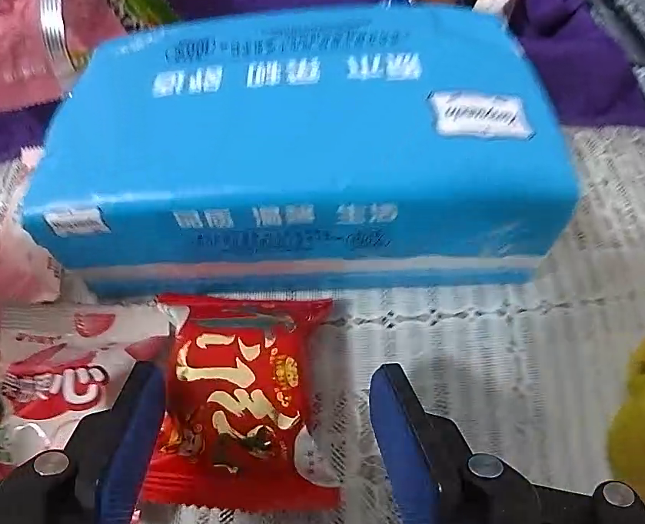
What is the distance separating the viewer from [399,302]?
0.154m

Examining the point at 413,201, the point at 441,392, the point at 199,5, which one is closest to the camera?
the point at 413,201

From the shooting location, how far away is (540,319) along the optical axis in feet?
0.481

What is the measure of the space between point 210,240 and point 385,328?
0.204 feet

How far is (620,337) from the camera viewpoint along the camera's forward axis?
14.0cm

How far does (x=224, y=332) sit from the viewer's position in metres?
0.128

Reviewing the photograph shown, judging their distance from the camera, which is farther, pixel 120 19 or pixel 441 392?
pixel 120 19

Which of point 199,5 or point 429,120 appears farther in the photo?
point 199,5

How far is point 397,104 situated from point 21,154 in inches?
6.94

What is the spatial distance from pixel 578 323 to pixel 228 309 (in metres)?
0.116

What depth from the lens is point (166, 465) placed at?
0.112 m

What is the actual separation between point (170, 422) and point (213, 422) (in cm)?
1.2

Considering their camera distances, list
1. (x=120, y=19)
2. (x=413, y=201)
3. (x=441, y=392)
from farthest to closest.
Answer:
(x=120, y=19) → (x=441, y=392) → (x=413, y=201)

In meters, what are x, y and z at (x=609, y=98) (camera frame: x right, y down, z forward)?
(0.136, -0.074, 0.182)

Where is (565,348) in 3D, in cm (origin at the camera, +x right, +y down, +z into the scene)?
(8.1, 2.9, 14.1)

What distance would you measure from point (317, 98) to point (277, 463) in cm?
9.5

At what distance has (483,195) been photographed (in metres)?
0.109

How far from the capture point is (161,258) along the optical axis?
0.133 metres

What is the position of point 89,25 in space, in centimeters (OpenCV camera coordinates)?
(-9.3, -9.8, 16.0)

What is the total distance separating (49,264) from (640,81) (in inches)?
11.28

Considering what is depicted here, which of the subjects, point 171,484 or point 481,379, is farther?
point 481,379

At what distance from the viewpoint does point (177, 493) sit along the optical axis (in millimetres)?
111

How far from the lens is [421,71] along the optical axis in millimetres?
123
